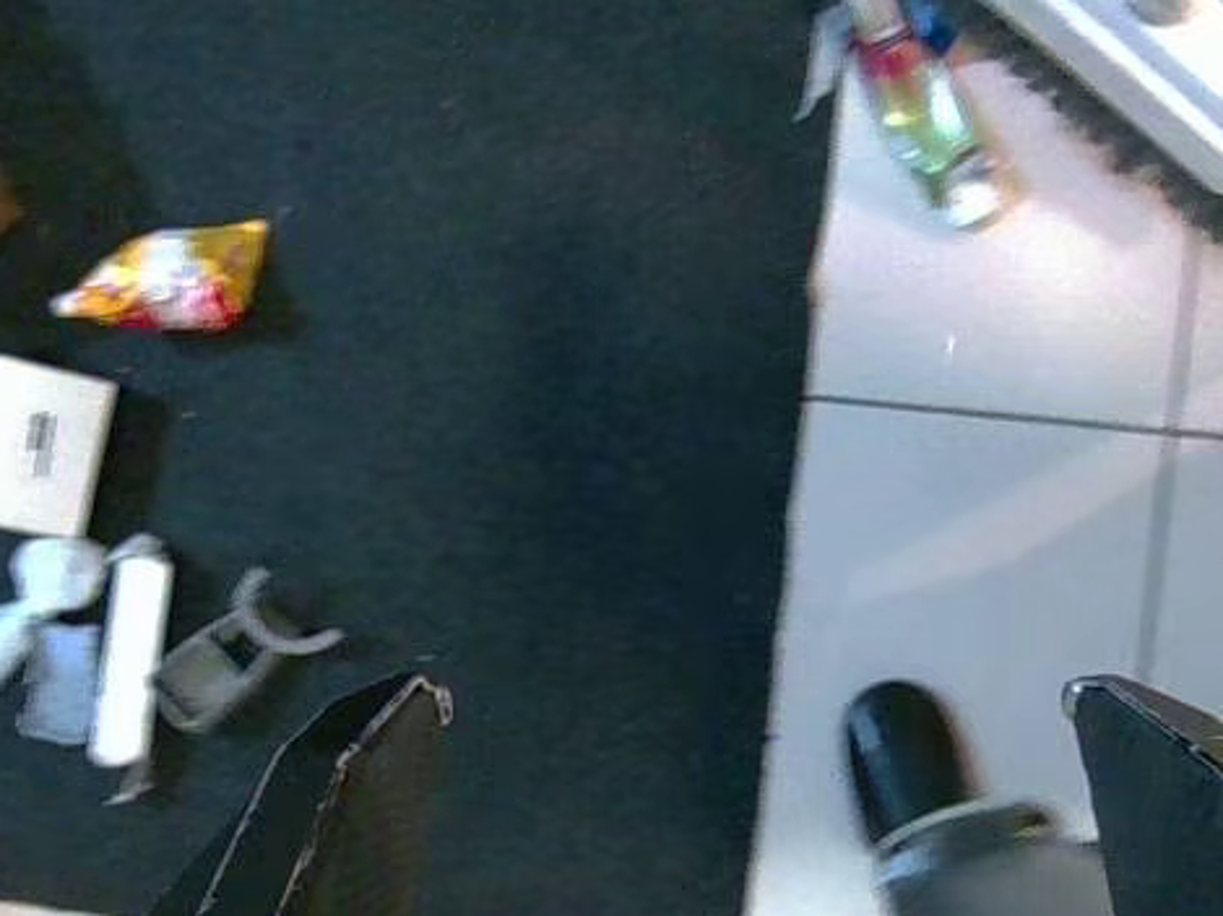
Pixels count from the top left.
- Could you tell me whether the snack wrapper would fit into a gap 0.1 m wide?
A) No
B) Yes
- B
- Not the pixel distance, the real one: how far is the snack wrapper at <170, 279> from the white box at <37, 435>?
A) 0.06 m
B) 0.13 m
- B
